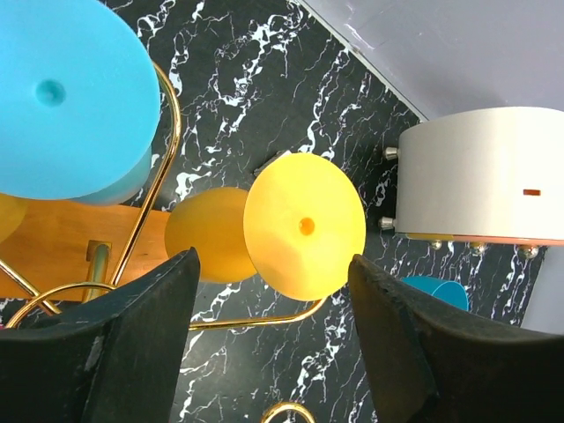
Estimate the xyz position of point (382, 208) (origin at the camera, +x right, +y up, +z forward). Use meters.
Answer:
(0.193, 0.010, 0.626)

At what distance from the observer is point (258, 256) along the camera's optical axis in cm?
16.3

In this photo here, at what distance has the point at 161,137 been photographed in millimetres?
460

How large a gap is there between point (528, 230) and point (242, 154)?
1.257 feet

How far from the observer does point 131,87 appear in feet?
0.417

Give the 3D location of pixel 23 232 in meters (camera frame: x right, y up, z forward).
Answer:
(-0.279, -0.020, 0.378)

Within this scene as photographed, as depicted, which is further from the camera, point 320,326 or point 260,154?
point 320,326

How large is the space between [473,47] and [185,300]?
589 mm

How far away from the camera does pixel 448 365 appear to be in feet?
0.198

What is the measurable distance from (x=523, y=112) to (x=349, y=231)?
1.245 feet

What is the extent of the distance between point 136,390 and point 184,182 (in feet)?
1.347

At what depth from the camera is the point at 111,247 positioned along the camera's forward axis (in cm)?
41.3

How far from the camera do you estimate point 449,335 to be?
0.062 metres

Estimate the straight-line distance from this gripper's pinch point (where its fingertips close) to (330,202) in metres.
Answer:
0.054

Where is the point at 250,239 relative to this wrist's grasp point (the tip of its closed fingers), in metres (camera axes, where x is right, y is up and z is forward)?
(-0.010, 0.007, 0.012)

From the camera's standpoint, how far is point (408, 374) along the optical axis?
0.078 meters

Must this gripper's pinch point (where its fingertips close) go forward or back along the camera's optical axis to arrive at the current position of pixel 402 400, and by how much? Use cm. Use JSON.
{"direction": "back", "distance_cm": 6.7}

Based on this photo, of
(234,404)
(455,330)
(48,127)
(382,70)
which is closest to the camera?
(455,330)

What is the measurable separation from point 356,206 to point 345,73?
467 mm

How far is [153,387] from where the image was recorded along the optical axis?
9.5 cm

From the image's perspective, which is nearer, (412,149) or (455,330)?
(455,330)

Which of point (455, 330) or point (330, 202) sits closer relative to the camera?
point (455, 330)

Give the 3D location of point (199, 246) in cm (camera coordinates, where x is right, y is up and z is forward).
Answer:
(-5.4, -2.3, 24.8)

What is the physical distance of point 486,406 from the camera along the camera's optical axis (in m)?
0.054

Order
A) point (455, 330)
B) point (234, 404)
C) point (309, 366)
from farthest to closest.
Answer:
point (309, 366), point (234, 404), point (455, 330)

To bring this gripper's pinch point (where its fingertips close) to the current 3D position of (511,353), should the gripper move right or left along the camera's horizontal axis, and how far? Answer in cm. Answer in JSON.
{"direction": "right", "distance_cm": 3.4}
